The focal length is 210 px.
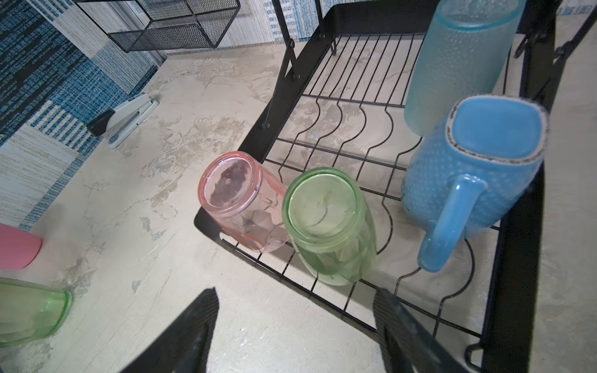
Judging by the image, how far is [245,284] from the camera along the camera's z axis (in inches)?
10.52

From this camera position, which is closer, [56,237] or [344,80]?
[344,80]

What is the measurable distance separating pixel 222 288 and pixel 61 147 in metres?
0.618

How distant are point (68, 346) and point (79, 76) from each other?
1.949ft

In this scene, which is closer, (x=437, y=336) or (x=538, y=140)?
(x=538, y=140)

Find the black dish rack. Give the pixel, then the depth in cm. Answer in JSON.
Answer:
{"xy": [517, 258], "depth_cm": 16.3}

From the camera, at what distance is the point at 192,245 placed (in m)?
0.317

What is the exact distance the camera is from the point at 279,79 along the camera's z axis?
28.9cm

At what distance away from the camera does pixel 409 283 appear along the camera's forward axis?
21.0 cm

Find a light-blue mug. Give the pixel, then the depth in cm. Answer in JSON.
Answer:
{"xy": [478, 168], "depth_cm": 12.9}

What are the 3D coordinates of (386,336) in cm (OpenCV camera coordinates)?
(3.7, 5.7, 8.4)

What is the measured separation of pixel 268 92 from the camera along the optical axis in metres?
0.433

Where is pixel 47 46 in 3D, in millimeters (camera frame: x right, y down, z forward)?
(-586, -305, 495)

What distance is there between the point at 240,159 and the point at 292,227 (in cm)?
8.6

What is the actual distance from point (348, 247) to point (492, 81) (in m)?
0.201

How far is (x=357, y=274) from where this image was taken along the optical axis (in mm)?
198

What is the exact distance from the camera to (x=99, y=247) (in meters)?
0.373

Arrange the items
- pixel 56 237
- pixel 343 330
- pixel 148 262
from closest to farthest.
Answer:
1. pixel 343 330
2. pixel 148 262
3. pixel 56 237

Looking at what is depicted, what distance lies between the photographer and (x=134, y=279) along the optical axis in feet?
1.051

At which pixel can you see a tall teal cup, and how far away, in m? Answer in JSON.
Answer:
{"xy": [458, 54], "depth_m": 0.178}

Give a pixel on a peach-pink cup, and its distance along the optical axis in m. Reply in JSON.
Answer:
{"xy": [239, 200], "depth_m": 0.184}
